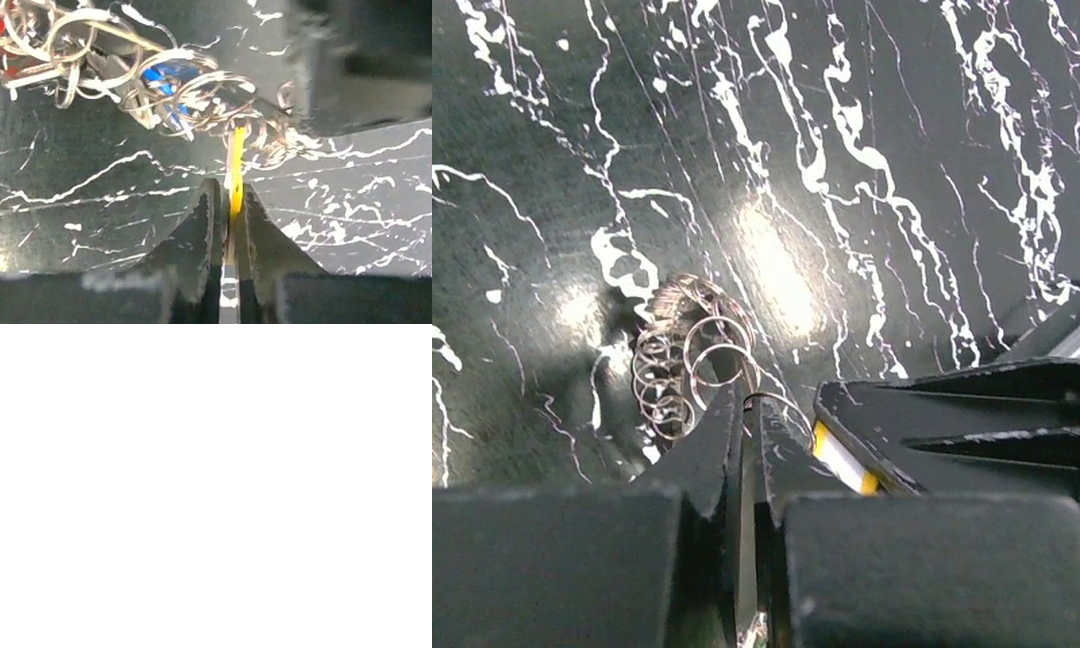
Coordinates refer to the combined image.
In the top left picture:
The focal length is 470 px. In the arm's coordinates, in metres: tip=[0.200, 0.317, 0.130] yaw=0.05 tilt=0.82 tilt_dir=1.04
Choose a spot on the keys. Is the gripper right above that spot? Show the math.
Keys: pixel (74, 46)
Where the gripper would land: (115, 124)
Gap right in the image: about -0.020 m
Gap up in the image: about 0.042 m
Image right, in the arm's axes = (cos(yaw), sin(yaw)) = (cos(0.05), sin(0.05)) = (0.999, 0.050)
Image up, in the arm's axes = (-sin(yaw), cos(yaw)) = (-0.050, 0.999)
Move = gap right * image right + gap up * image up = -0.020 * (0.999, 0.050) + 0.042 * (-0.050, 0.999) = (-0.022, 0.041) m
Target = tip + move = (0.200, 0.317) + (-0.022, 0.041) = (0.178, 0.358) m
Distance to move = sqrt((-0.022)^2 + 0.041^2) = 0.047 m
Lined up (within 0.02 m)? 0.047 >= 0.02, so no
